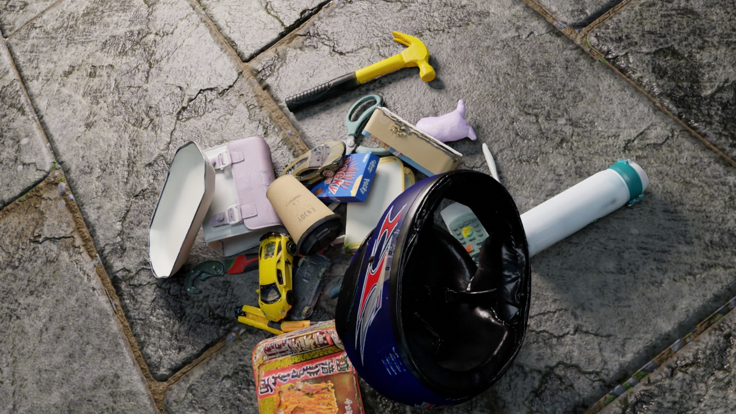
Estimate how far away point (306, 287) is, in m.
0.895
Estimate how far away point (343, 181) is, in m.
0.925
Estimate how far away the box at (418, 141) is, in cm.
91.3
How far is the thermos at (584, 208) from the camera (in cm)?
83.2
